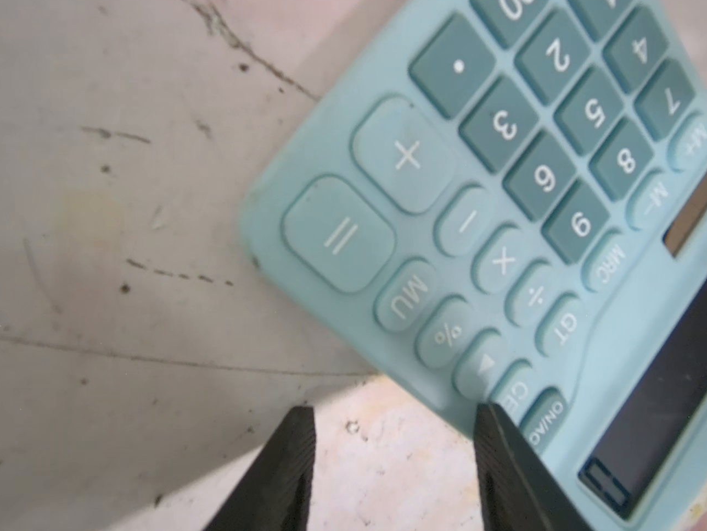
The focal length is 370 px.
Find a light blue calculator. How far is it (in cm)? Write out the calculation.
Pixel: (512, 210)
Edges: (423, 402), (695, 71)
Size in the image = sqrt((695 - 423)^2 + (402 - 71)^2) = 428 px
Physical size: about 11.6 cm
Depth = focal length * physical size / size in the image = 370 * 11.6 / 428 = 10.0 cm
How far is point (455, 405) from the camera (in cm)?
9.3
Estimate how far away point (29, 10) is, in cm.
6.4
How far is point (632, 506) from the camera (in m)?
0.109
